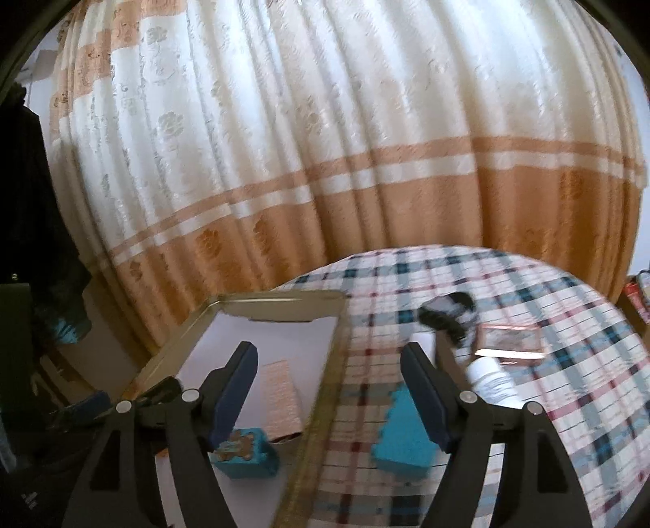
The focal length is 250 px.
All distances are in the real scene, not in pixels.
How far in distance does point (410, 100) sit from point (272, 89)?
0.254m

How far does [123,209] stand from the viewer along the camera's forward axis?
23.98 inches

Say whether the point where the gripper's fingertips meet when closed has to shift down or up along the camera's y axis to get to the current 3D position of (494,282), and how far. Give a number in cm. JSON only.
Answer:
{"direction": "up", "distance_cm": 3.4}

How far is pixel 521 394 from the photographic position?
0.485 ft

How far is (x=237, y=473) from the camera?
0.439 ft

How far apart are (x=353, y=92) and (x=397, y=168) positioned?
0.533 ft

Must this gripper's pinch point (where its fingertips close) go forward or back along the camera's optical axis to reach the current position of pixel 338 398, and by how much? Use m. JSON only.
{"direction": "forward", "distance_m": 0.082}

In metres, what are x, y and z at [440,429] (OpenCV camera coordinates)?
(0.036, 0.049, 0.064)

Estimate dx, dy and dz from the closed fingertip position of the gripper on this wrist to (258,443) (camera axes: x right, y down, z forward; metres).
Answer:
(-0.049, 0.077, 0.012)

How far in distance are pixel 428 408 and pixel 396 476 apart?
11.0 centimetres

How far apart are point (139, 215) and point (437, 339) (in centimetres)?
88.5

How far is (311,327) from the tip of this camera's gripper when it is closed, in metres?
0.172

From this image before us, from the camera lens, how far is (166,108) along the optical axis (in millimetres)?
418

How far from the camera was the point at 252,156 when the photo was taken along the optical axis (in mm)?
500

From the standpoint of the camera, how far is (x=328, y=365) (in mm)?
183

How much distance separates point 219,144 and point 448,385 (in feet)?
1.745

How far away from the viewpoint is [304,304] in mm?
301

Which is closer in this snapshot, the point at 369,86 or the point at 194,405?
the point at 194,405

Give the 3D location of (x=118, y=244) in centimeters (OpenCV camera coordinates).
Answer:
(-75.6, -12.8, 65.7)

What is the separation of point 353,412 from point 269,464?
0.289 feet

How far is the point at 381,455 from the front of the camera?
5.03 inches

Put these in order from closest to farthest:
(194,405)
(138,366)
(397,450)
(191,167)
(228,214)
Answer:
(194,405) < (397,450) < (191,167) < (228,214) < (138,366)

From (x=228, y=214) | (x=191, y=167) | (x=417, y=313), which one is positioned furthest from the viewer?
(x=228, y=214)

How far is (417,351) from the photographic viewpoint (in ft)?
0.326

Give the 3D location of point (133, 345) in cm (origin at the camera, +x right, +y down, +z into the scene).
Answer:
(-98.7, 33.2, 94.8)

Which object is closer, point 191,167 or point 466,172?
point 466,172

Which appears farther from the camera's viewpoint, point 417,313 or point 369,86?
point 369,86
